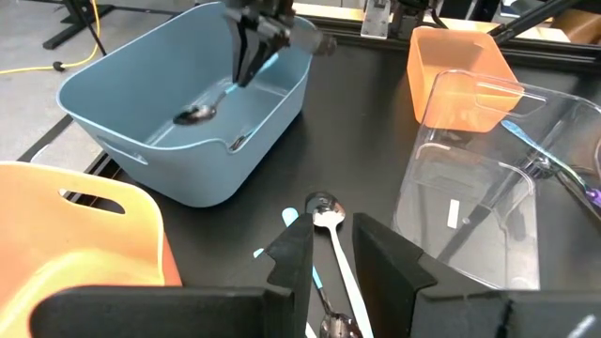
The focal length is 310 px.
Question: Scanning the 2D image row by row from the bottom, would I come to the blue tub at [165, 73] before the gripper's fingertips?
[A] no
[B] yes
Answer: [A] no

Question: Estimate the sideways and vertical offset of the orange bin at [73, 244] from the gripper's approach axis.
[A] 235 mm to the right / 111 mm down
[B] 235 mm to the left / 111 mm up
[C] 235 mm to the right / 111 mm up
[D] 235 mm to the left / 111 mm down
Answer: [D] 235 mm to the left / 111 mm down

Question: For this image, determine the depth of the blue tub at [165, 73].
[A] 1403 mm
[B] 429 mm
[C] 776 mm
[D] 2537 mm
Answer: [B] 429 mm

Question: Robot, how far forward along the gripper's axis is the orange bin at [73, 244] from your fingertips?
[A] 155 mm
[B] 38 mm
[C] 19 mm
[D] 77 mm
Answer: [A] 155 mm

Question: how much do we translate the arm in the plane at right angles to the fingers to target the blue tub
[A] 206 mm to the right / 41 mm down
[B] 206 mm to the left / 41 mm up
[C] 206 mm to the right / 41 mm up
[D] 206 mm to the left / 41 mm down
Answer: [B] 206 mm to the left / 41 mm up

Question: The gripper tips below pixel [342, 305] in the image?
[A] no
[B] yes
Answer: [A] no

